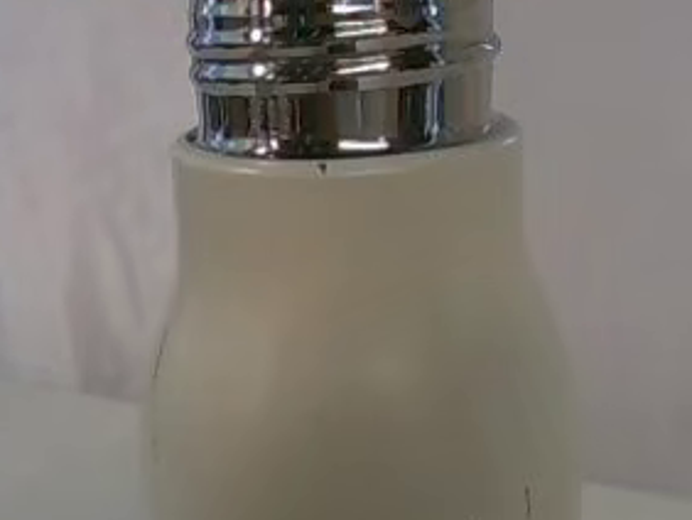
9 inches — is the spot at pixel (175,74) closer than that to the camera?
no

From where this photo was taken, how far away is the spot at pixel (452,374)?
4.7 inches

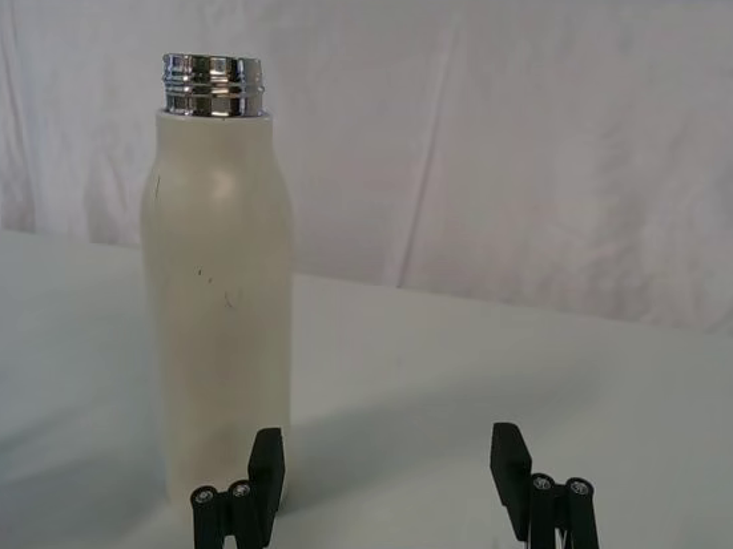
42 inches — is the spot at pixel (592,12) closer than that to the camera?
yes

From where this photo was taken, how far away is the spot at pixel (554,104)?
20.7 inches

